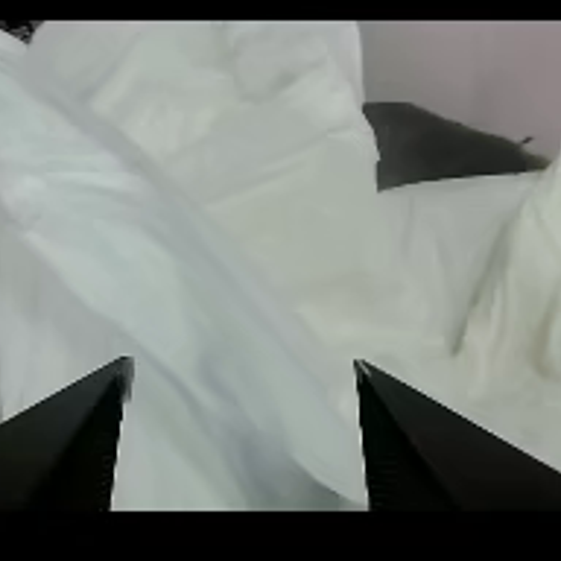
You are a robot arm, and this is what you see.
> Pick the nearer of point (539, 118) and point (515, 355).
point (515, 355)
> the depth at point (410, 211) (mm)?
502
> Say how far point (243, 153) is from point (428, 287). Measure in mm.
167
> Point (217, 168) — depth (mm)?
493
